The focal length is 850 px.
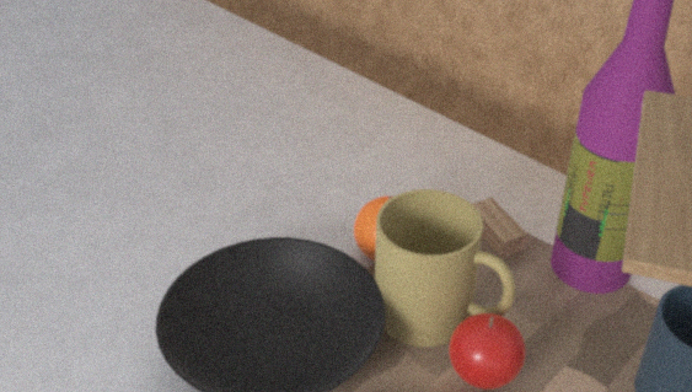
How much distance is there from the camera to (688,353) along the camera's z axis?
61.4 cm

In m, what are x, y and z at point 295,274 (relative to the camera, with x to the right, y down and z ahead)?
(-0.046, 0.072, 0.773)

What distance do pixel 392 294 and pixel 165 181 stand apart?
0.330 meters

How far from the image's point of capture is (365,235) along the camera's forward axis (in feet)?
2.565

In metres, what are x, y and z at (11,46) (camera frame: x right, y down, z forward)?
(-0.452, -0.203, 1.159)

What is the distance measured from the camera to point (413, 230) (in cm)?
75.9

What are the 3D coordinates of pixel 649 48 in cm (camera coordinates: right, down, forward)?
(23.3, -11.3, 64.7)

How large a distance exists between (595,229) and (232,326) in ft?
1.076

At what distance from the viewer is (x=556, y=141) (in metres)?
1.175

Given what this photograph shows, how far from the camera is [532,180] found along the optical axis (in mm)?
917

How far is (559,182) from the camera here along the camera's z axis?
2.998 feet

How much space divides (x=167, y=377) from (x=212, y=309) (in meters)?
0.072

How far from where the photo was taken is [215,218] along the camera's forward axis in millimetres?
870

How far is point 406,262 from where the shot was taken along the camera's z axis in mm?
676

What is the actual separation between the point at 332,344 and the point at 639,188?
1.236 ft

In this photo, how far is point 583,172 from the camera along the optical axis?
0.716 meters
